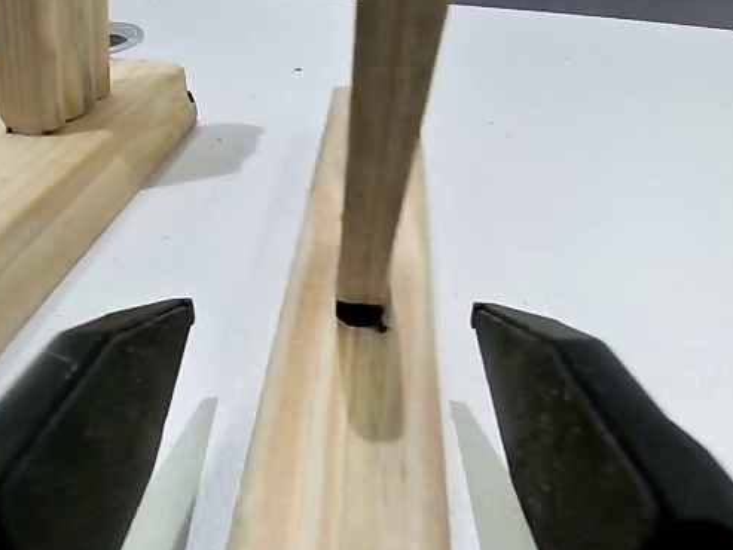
Query: Is the point at (421, 92) in front of the point at (155, 103), as seen from the camera? (Y/N)
Result: Y
Query: Which lies at a shorter distance from the camera: the point at (244, 201) or the point at (323, 91)?
Result: point at (244, 201)
Query: From where this photo was taken, how far away is the point at (351, 263) (cm)? Number only.
Result: 9.2
Query: Guess how far the point at (226, 289) is from the lens. Use cm. Number only.
Result: 14.2
Query: How far is the point at (454, 216) from me, looking through this camera (cm)? Number only.
Result: 17.8
